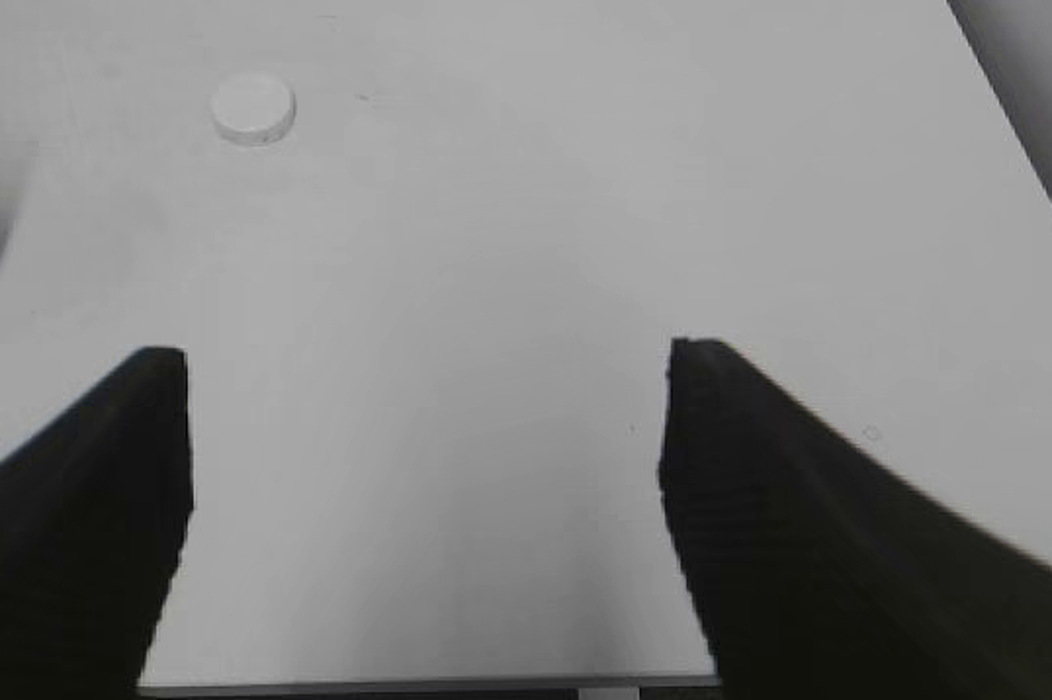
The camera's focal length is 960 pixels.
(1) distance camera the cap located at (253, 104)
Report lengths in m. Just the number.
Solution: 0.467
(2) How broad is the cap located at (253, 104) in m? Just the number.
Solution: 0.040
